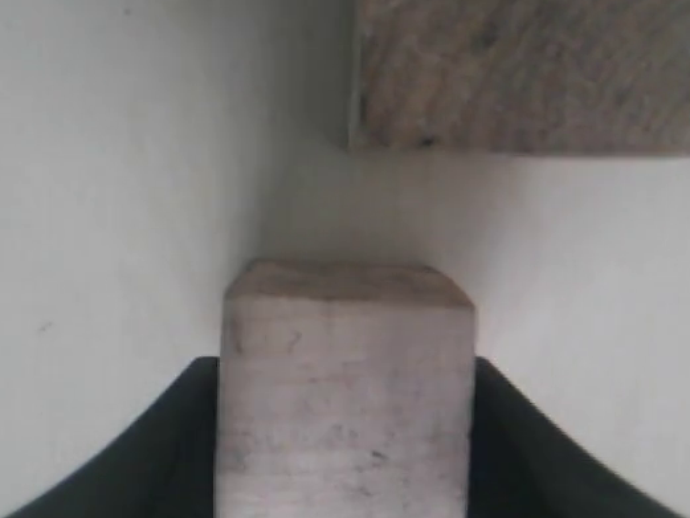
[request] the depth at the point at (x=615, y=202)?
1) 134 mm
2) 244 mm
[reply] 1) 134 mm
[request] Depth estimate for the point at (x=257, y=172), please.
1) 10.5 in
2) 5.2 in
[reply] 2) 5.2 in
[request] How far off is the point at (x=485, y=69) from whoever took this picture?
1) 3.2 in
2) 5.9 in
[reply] 1) 3.2 in
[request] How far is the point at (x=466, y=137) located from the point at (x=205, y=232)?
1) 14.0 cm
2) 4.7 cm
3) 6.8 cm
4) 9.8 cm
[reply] 3) 6.8 cm
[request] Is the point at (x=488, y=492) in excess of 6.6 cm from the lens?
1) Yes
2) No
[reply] 1) Yes
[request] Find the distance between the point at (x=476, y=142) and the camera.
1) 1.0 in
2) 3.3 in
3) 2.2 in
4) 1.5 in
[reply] 2) 3.3 in
